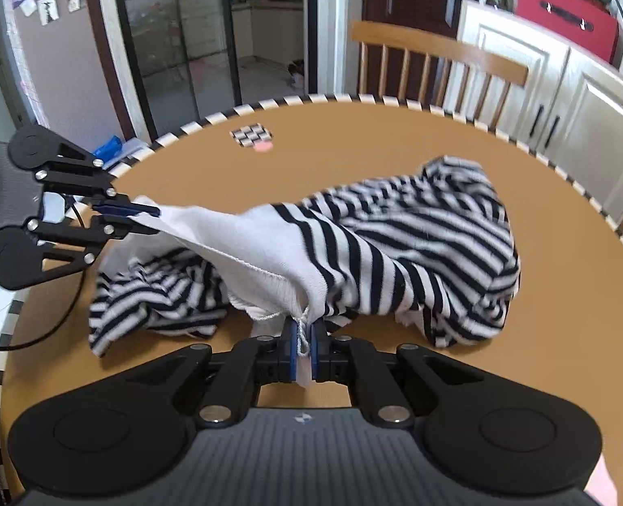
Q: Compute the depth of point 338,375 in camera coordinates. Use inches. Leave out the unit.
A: 3.7
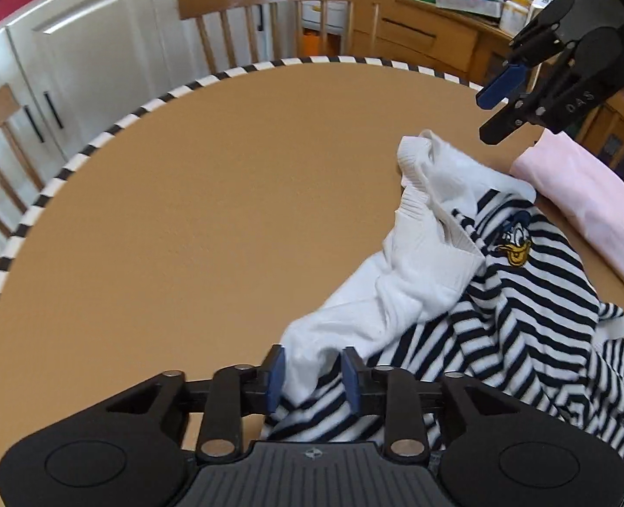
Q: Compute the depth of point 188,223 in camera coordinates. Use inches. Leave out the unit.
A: 9.3
